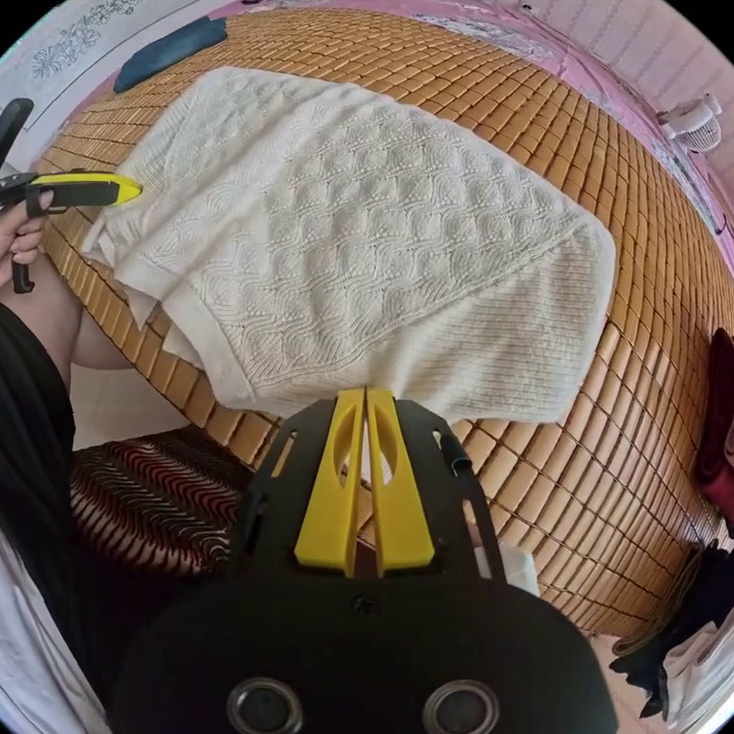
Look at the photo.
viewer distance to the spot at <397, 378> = 0.16 m.
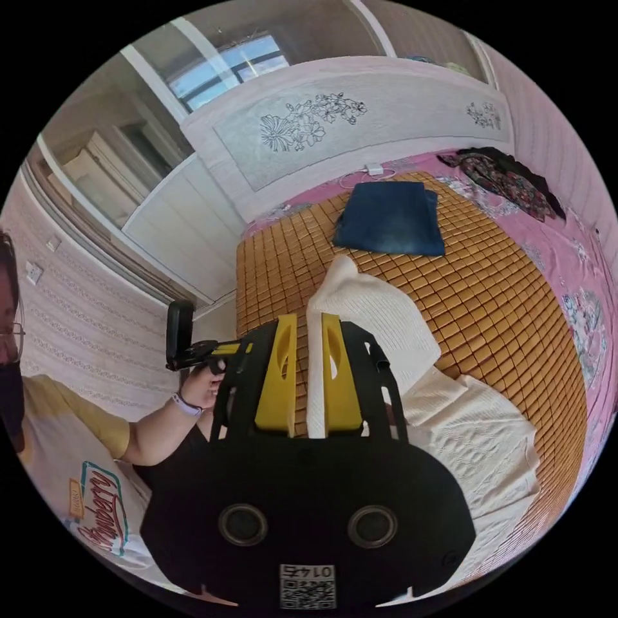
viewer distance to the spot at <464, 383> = 0.21 m.
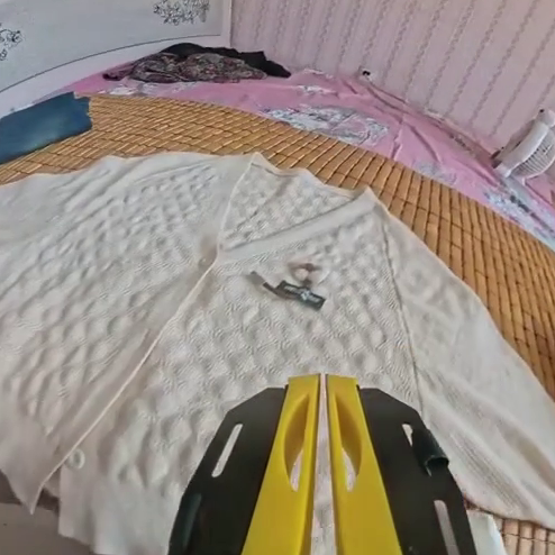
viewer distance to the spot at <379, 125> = 0.87 m.
